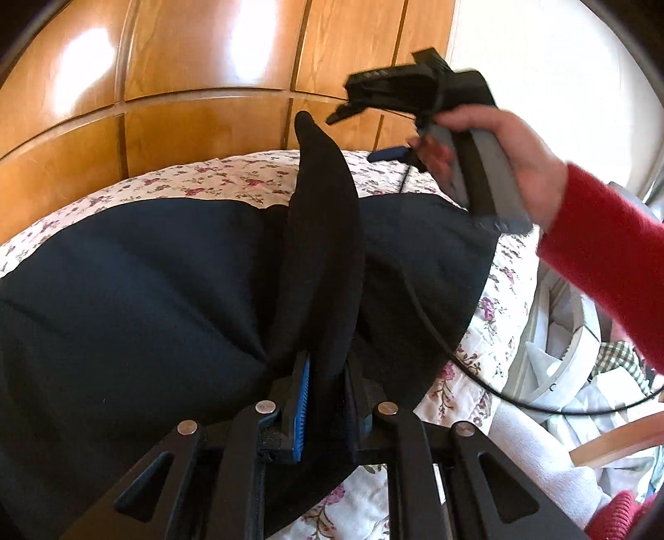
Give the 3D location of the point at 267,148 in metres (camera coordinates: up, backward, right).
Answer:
(0.326, -0.526, -0.137)

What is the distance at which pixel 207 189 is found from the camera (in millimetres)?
304

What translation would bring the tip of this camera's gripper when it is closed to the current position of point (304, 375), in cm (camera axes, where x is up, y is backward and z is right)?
(0.0, 3.2, -0.9)

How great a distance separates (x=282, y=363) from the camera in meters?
0.125

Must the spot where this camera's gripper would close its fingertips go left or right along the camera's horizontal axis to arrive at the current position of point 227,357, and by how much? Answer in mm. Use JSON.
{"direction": "left", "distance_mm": 50}

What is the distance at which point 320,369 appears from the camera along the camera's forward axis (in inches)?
4.31

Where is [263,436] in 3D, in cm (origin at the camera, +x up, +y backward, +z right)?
(-4.5, -6.6, -1.9)

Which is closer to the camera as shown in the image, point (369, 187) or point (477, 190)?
point (477, 190)

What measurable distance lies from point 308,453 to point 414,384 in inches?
3.10

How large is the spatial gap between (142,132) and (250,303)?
1.443 feet

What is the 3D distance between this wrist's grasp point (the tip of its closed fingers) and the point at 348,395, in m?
0.044

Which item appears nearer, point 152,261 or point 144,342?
point 144,342

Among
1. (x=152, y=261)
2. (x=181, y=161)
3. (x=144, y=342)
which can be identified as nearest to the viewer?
(x=144, y=342)

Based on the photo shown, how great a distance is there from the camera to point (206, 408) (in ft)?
0.332

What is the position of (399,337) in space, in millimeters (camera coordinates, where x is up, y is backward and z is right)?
(-33, -163, 49)

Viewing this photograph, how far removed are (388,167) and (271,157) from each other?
29.7cm

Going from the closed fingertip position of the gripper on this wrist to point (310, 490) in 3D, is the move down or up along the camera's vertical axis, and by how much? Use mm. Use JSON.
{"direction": "down", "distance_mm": 55}

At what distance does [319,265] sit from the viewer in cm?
14.0

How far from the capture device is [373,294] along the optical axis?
0.181 metres

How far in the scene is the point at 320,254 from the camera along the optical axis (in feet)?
0.466

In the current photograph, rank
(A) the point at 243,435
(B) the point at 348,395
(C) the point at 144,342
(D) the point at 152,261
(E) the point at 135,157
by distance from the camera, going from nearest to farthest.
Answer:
(A) the point at 243,435 → (B) the point at 348,395 → (C) the point at 144,342 → (D) the point at 152,261 → (E) the point at 135,157

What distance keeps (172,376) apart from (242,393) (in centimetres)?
3.7

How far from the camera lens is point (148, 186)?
30.2 centimetres

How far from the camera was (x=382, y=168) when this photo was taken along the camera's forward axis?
0.562m

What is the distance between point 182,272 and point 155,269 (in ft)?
0.065

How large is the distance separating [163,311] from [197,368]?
0.130 feet
